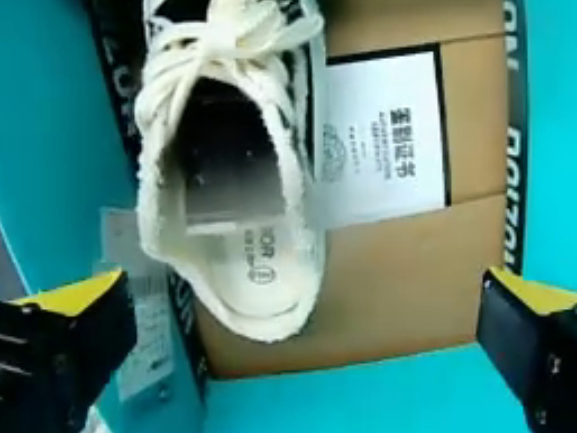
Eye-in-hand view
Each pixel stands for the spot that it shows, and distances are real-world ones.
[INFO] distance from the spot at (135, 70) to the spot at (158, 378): 20.0 cm
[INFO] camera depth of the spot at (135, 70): 28.4 cm
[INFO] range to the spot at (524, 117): 26.6 cm
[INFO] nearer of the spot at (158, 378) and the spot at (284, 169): the spot at (284, 169)
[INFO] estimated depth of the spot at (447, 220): 32.8 cm
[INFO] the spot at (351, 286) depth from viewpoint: 35.6 cm
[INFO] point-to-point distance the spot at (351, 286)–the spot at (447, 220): 8.7 cm
